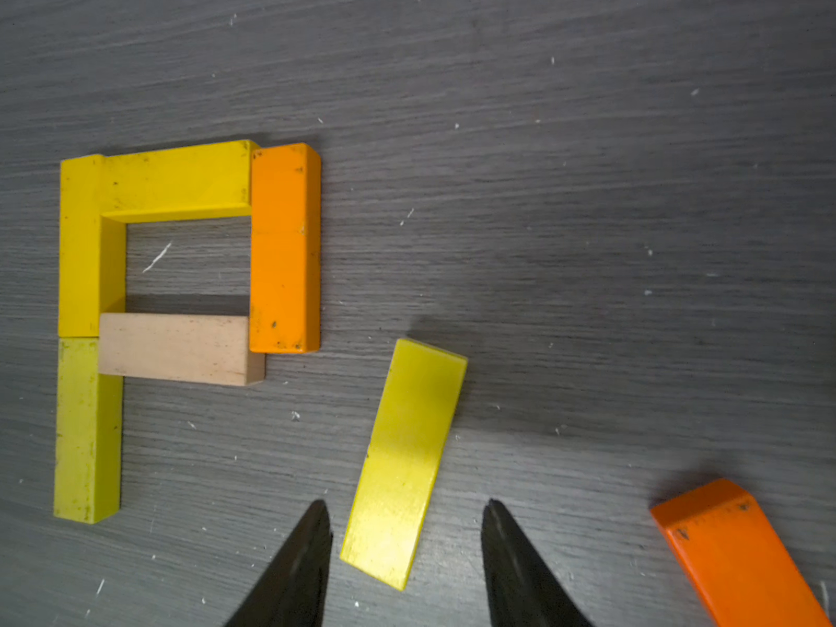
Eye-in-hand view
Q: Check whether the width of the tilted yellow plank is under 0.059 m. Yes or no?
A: yes
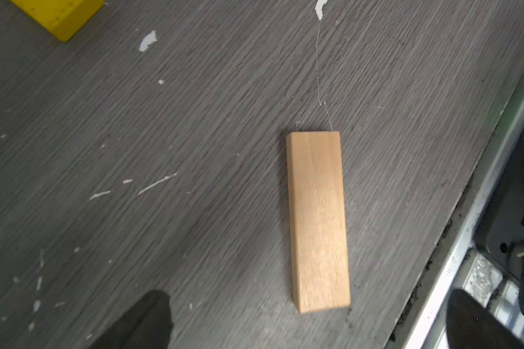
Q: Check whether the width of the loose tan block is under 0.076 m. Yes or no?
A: yes
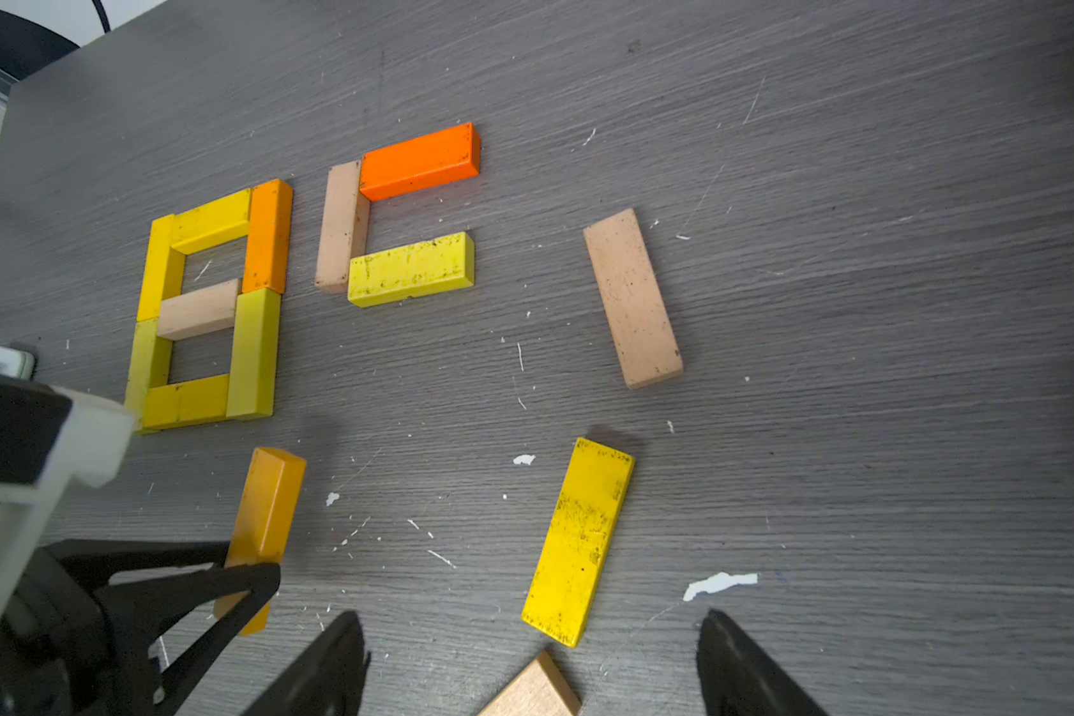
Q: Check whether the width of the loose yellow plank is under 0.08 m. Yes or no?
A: yes
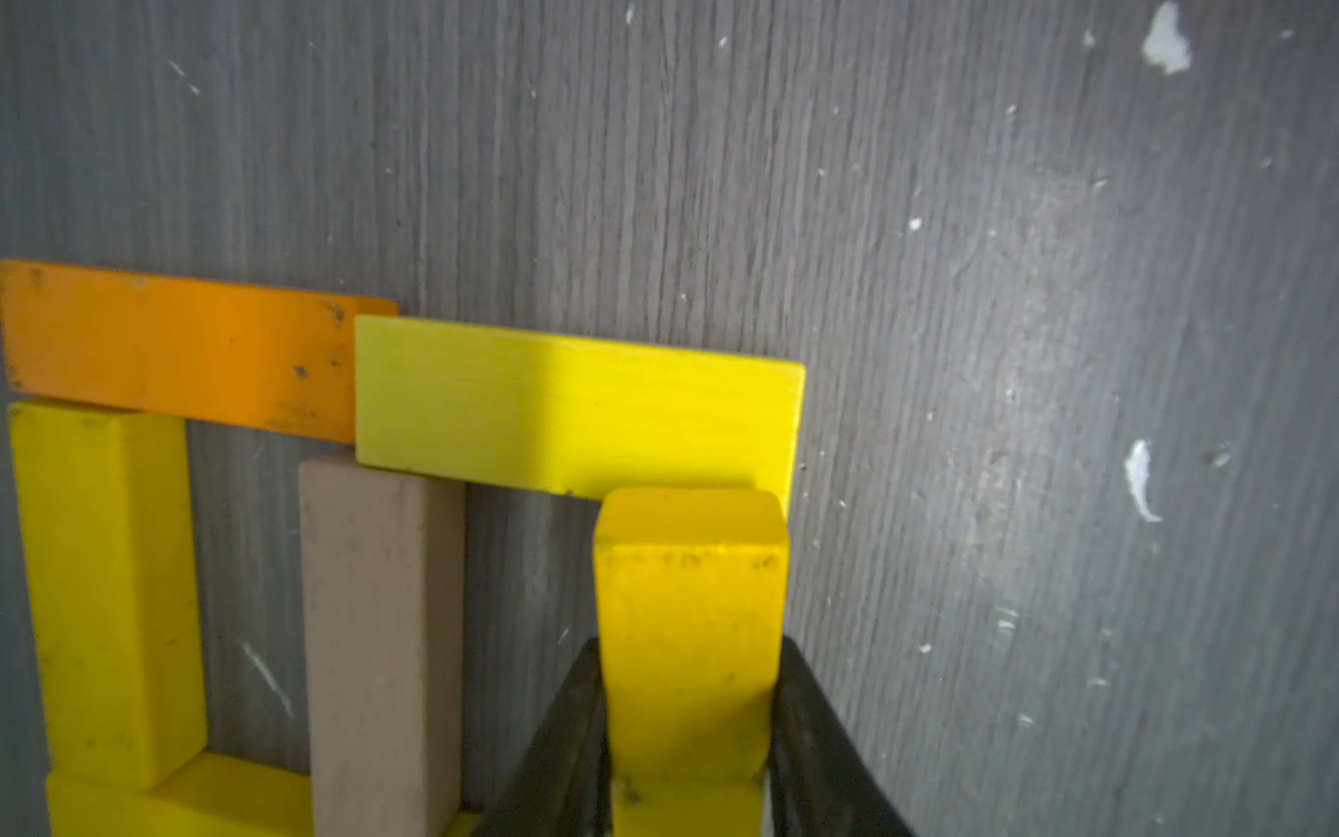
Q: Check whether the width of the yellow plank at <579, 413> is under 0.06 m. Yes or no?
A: yes
